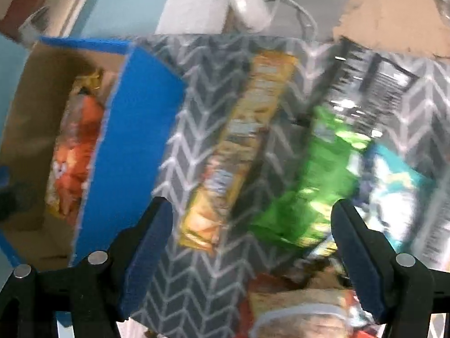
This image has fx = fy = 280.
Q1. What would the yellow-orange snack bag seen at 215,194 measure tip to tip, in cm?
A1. Roughly 22.4 cm.

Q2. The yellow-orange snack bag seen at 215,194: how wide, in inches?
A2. 1.6 in

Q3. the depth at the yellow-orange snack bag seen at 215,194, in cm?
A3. Looks like 27.0 cm.

